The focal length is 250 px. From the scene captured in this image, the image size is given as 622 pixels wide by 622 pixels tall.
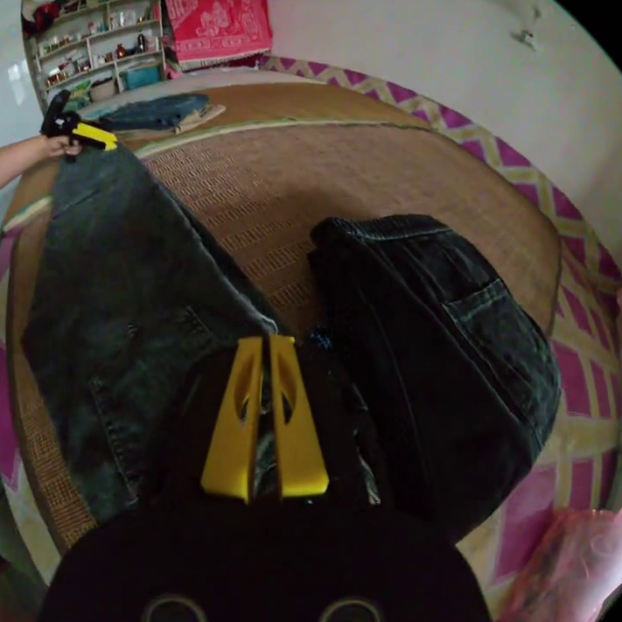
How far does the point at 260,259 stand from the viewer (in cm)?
37.2

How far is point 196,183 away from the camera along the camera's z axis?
459mm

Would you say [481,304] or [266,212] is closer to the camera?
[481,304]

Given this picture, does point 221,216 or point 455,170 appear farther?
point 455,170

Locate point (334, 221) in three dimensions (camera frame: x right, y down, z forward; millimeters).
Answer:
(32, -114, 312)

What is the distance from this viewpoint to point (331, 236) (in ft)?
1.020

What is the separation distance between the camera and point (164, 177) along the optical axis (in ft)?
1.492

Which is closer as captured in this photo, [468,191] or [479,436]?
[479,436]

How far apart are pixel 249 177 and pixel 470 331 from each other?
50.6cm

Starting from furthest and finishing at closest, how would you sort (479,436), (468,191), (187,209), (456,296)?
(468,191) > (187,209) > (456,296) > (479,436)

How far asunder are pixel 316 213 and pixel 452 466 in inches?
17.51

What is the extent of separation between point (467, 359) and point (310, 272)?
24.1cm

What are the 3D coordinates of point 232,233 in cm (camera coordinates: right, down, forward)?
(-12.8, -13.3, 39.4)

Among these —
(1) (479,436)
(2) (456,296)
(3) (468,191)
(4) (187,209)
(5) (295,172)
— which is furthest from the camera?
(3) (468,191)

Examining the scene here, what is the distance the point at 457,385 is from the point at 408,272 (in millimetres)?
131

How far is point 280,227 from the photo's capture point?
16.51 inches

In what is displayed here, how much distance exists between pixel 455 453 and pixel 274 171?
606 mm

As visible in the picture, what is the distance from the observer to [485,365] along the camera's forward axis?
216 mm

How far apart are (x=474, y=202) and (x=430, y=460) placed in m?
0.823

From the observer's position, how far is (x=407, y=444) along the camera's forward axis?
21.0cm

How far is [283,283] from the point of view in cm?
35.4

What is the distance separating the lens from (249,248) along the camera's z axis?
380mm

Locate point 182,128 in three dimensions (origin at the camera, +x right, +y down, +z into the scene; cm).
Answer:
(-35.2, -55.8, 56.3)
